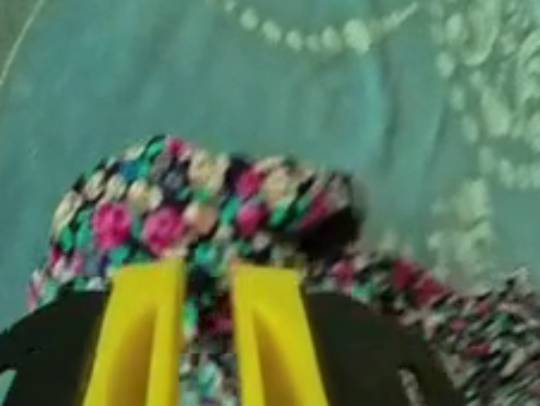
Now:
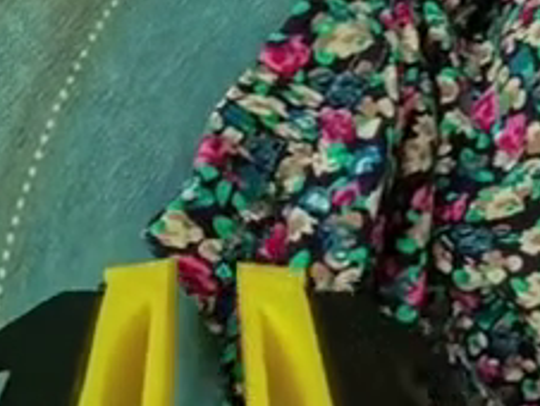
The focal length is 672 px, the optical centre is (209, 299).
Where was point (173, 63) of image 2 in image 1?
[67, 74]
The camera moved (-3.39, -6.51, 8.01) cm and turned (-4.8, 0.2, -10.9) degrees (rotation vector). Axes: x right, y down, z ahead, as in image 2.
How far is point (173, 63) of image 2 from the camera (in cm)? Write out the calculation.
Match in image 1: (67, 74)
Lens distortion: too large to triangulate
Estimated depth ≈ 22.5 cm
